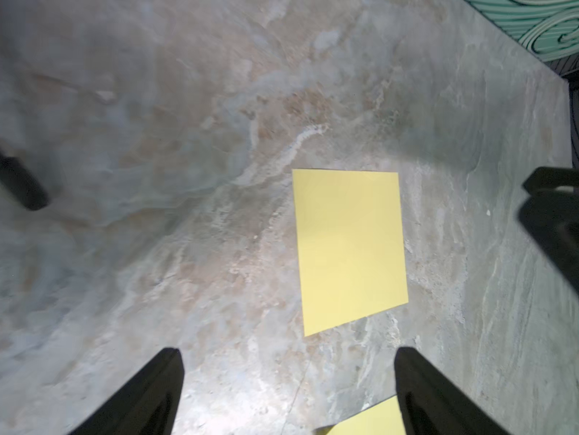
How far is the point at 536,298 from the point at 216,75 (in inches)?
20.21

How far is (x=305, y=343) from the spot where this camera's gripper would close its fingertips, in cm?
9.8

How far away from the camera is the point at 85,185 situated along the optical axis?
130 mm

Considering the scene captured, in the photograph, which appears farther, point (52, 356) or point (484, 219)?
point (484, 219)

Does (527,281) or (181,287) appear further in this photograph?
(527,281)

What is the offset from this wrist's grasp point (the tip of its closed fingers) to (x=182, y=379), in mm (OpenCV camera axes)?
(-43, 10, 3)

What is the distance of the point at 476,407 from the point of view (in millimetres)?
65

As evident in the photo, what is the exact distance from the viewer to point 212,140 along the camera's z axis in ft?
0.538

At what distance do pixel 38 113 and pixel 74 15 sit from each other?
0.055 metres

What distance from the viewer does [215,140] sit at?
0.540ft

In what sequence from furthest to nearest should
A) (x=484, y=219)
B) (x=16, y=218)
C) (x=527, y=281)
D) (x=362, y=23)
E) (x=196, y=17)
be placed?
1. (x=527, y=281)
2. (x=484, y=219)
3. (x=362, y=23)
4. (x=196, y=17)
5. (x=16, y=218)

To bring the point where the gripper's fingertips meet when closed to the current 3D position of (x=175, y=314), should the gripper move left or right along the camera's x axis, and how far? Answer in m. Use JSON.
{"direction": "left", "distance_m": 0.069}

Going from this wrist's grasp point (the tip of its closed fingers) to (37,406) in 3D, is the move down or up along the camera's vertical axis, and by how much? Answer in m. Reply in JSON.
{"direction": "down", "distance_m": 0.034}

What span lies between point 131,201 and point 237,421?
0.147m

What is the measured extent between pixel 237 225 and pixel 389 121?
0.179 m

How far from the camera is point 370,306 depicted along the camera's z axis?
0.707 ft

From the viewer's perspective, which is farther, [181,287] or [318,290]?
[318,290]

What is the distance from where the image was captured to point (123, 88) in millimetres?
142

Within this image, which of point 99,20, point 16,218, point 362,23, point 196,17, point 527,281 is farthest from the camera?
point 527,281

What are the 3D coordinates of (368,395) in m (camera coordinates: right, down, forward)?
(0.068, 0.144, 0.208)

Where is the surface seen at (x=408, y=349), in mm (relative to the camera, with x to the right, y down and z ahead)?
(43, 45, 87)

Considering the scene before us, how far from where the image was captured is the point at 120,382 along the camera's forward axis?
131mm

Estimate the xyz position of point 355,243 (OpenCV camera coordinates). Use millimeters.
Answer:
(58, 22, 214)

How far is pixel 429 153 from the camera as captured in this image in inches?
10.51

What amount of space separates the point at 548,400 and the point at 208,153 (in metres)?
0.588

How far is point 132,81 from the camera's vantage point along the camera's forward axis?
0.144 meters

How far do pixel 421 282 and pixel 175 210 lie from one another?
0.237m
